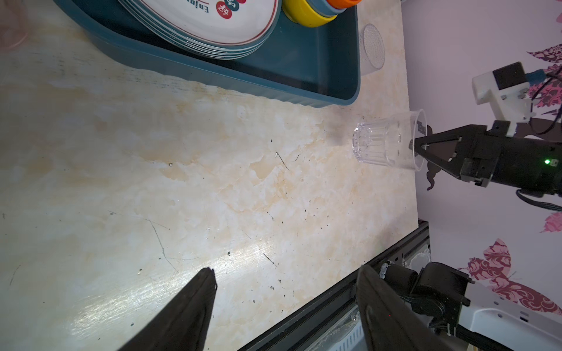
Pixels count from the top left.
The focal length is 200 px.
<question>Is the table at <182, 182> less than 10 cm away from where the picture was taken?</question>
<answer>No</answer>
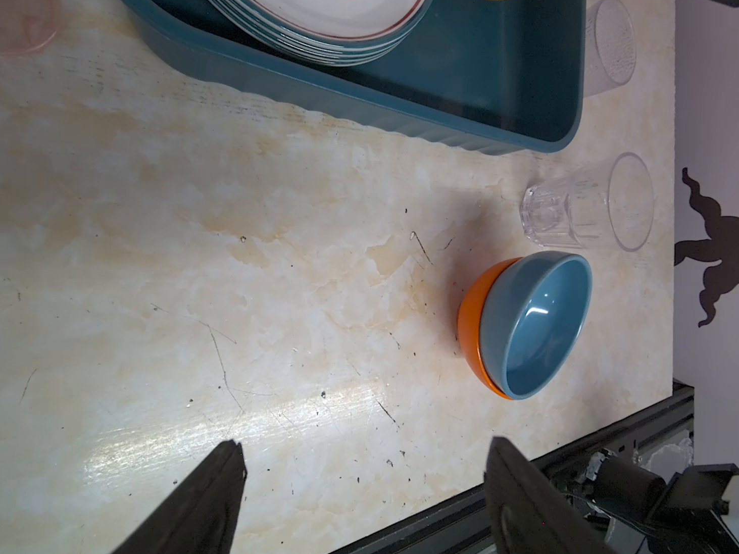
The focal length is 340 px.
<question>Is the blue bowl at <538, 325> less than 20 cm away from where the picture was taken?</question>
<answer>No</answer>
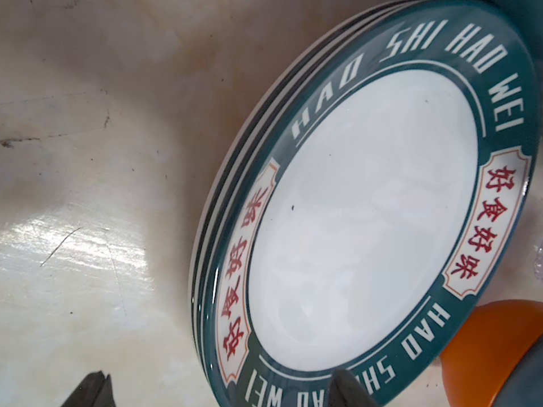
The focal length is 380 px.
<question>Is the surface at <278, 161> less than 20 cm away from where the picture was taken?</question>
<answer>Yes</answer>
